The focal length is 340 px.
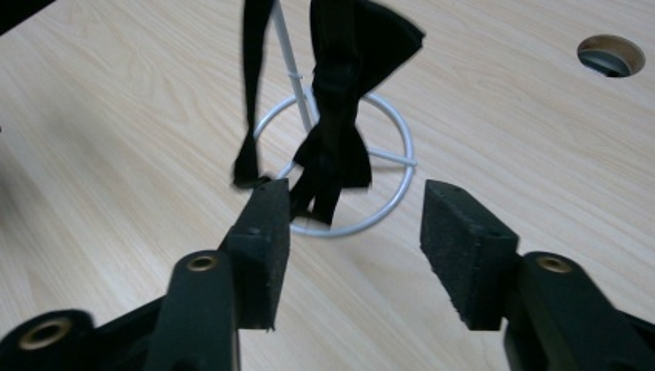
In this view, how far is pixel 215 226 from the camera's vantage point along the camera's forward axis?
0.851ft

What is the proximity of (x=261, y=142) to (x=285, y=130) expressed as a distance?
0.023m

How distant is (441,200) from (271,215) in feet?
0.145

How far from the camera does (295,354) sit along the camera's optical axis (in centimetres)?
21.3

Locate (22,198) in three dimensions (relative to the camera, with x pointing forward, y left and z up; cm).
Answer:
(29.6, 27.0, -1.2)

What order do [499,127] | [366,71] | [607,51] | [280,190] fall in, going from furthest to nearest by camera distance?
[607,51] → [499,127] → [366,71] → [280,190]

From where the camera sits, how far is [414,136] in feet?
0.893

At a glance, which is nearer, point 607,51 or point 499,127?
point 499,127

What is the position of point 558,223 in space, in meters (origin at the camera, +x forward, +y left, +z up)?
(0.229, -0.159, -0.026)

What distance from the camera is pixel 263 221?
75 mm

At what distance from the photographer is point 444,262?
0.087 meters

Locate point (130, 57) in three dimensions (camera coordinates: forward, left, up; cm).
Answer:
(35.8, 21.1, 13.6)

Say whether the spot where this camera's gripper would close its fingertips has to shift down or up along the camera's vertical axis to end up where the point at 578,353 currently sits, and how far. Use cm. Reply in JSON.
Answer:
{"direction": "down", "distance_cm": 1.7}

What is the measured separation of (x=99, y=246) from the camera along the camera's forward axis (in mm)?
265

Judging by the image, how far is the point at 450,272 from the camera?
0.273 ft

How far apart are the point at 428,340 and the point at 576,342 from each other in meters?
0.176

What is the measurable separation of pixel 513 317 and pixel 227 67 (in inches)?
13.00

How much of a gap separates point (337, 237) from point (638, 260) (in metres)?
0.194

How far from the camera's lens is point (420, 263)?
0.747 ft

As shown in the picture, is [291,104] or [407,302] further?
[291,104]

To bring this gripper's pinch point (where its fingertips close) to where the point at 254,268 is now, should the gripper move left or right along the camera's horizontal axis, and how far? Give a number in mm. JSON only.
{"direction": "left", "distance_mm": 24}

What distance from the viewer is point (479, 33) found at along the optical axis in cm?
31.1

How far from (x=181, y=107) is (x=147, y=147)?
49 mm

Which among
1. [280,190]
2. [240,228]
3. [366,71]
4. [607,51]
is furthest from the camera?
[607,51]

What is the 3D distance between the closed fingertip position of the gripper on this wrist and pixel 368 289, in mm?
130

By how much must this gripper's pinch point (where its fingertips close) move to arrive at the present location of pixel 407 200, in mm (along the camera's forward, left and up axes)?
(136, -50, -5)

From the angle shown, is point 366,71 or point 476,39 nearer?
point 366,71
